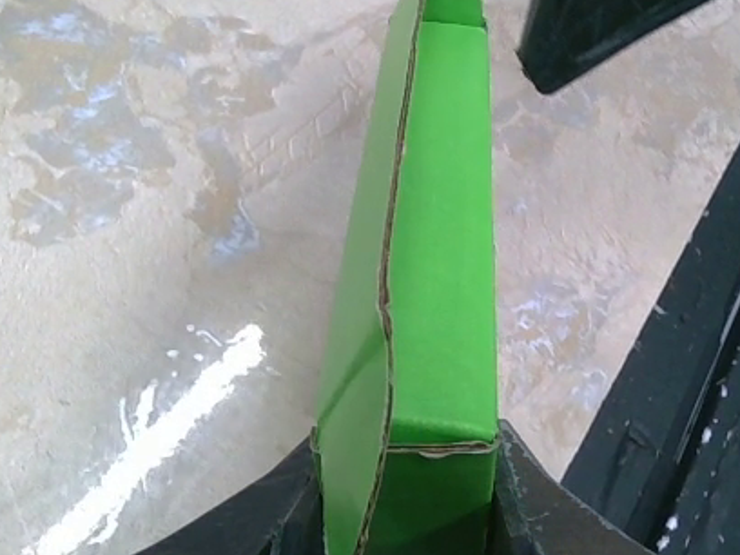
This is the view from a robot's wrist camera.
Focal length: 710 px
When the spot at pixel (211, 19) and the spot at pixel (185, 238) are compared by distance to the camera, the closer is the spot at pixel (185, 238).
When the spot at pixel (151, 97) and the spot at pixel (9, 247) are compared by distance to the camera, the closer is the spot at pixel (9, 247).
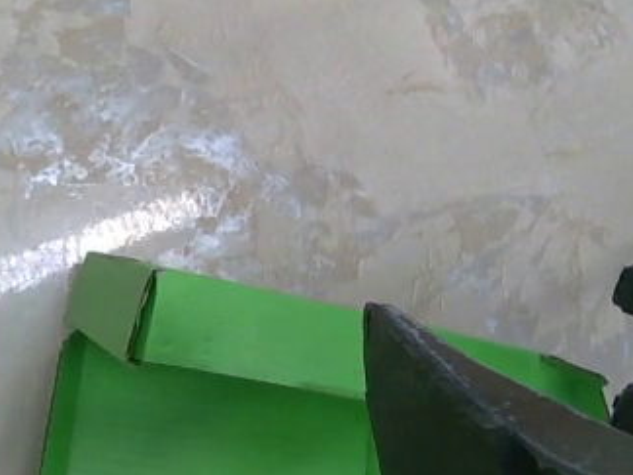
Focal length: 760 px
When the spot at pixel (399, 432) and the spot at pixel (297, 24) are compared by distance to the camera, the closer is the spot at pixel (399, 432).
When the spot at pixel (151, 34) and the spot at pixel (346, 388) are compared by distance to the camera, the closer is the spot at pixel (346, 388).
